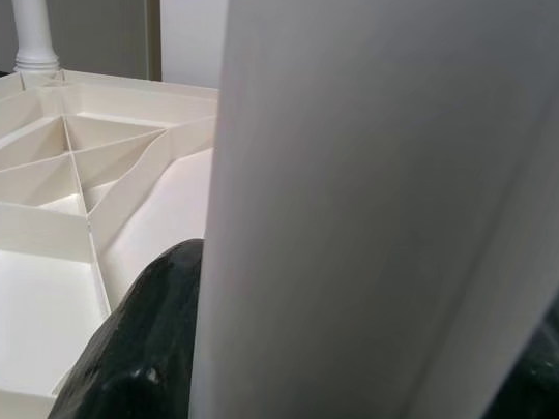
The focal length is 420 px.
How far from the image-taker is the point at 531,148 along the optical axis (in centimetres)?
5.0

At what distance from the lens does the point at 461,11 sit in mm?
43

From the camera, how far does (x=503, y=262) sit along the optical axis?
58mm

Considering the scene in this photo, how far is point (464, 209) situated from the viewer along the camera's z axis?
0.170 ft

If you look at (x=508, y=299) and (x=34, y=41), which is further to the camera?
(x=34, y=41)

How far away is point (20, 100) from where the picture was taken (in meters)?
0.424

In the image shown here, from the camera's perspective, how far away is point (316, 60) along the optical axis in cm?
4.7

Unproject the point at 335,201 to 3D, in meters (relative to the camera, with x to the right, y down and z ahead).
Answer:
(0.007, -0.001, 0.050)

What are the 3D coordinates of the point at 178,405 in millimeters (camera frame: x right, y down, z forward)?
(-14, 27, 58)

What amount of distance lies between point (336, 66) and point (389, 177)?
14 millimetres

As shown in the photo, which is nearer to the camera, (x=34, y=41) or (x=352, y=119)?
(x=352, y=119)

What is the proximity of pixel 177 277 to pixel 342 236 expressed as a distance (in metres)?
0.032

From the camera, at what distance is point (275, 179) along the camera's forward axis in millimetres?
52

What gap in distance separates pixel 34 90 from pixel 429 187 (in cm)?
49.9

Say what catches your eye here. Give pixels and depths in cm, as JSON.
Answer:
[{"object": "leg", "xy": [371, 202], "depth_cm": 5.0}]

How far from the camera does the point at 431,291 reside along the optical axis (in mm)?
55
